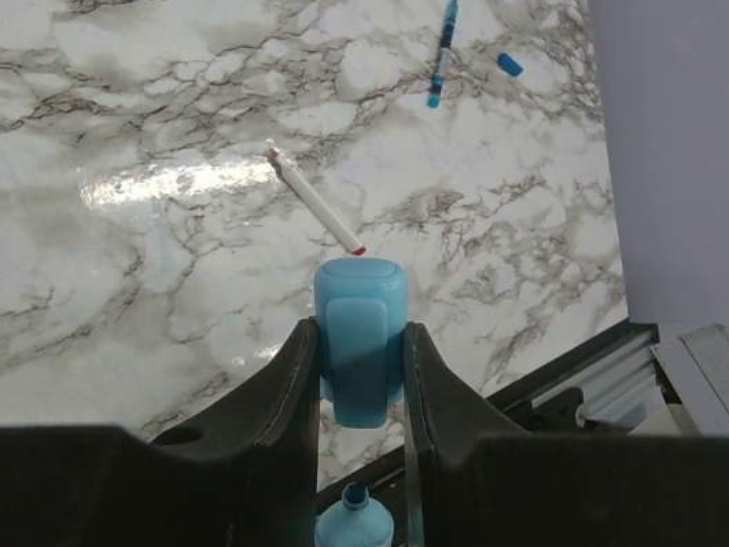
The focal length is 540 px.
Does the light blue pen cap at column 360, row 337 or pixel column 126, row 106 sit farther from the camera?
Pixel column 126, row 106.
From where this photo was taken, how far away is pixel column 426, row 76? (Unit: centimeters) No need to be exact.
50 centimeters.
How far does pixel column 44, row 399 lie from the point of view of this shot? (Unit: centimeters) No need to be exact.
32 centimeters.
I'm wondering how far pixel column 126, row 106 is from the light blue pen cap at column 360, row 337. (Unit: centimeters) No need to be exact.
29 centimeters.
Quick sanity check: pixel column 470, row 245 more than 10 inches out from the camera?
Yep.
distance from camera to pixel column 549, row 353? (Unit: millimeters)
618 millimeters.
